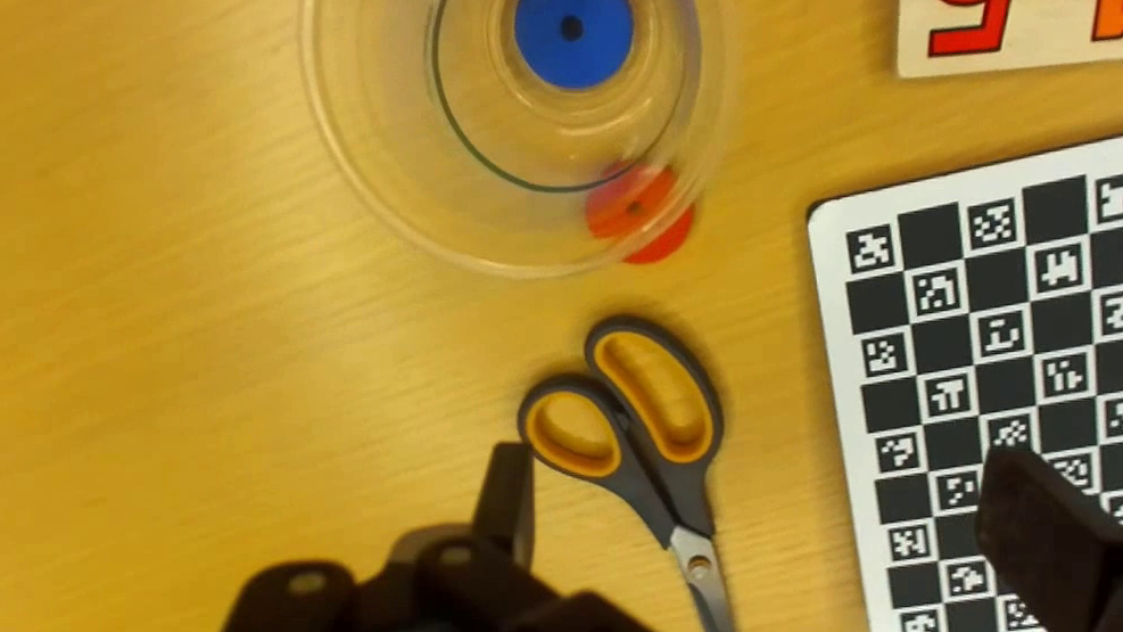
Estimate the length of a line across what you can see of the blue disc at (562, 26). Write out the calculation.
True size ~ 3.7 cm
Endpoints: (514, 26), (633, 26)
Apparent size = 633 - 514 = 119 px
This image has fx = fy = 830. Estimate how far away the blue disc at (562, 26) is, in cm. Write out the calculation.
Depth = focal length * true size / apparent size = 830 * 3.7 / 119 = 25.8 cm
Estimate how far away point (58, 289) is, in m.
0.33
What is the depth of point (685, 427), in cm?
33.1
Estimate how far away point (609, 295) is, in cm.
31.1
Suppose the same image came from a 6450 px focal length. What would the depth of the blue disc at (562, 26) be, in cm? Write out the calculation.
Depth = focal length * true size / apparent size = 6450 * 3.7 / 119 = 200.5 cm
